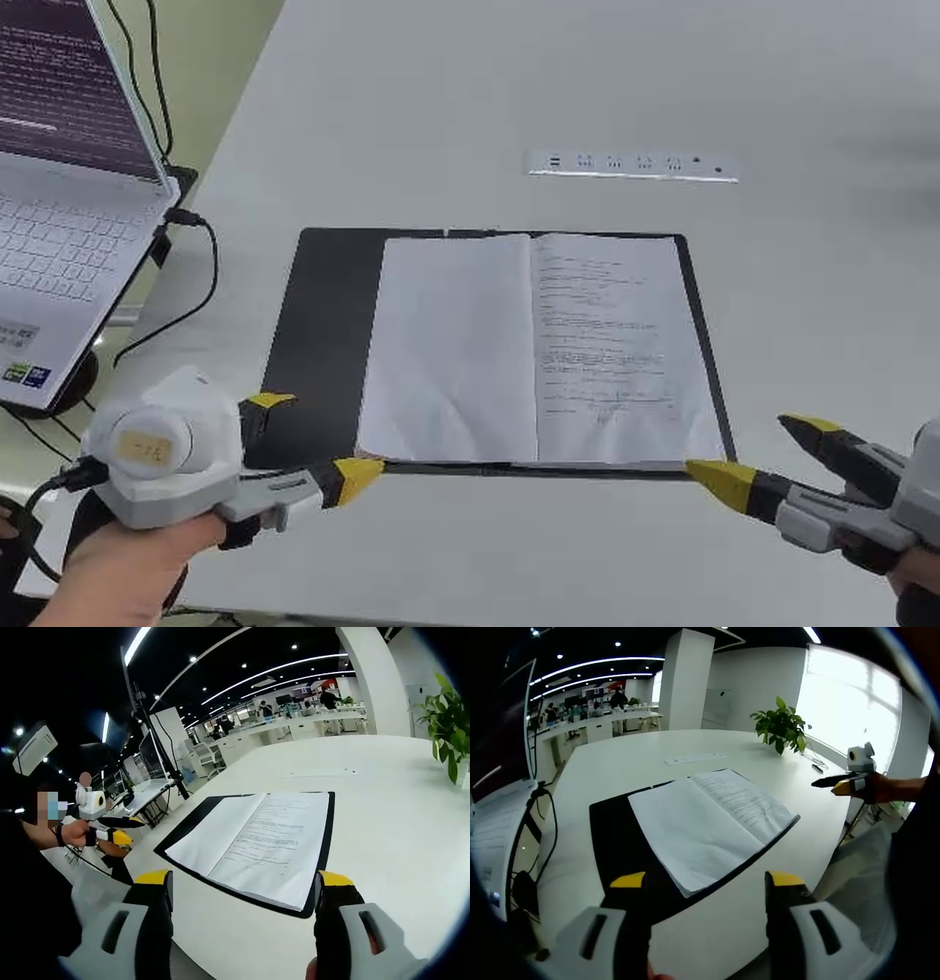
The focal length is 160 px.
Which one is farther, camera-wise: the spot at pixel (x=179, y=741) or the folder at (x=257, y=836)? Answer: The spot at pixel (x=179, y=741)
What distance is there between the folder at (x=257, y=836) and the spot at pixel (x=163, y=707)? Report lengths in feet. Answer: About 17.5 ft
How far away does the spot at pixel (x=367, y=863) sit from the point where this was shot? Report lengths in feet. Answer: About 0.6 ft
What's the 3D distance the spot at pixel (x=336, y=908) to the spot at pixel (x=367, y=863)? Report lengths in feet. Answer: About 0.6 ft
Is the spot at pixel (x=223, y=749) nearer to the point the photo was taken from than the spot at pixel (x=194, y=720)? Answer: Yes
In this picture, how far from the camera is the spot at pixel (x=163, y=707)? Report lengths in feet. Answer: About 12.3 ft
How far is the spot at pixel (x=276, y=903) from me, looking through this camera? Report lengths in feet. Answer: About 0.6 ft
How much is the distance from the spot at pixel (x=194, y=720) to the spot at pixel (x=223, y=749)? Report lengths in feet. Answer: About 10.3 ft
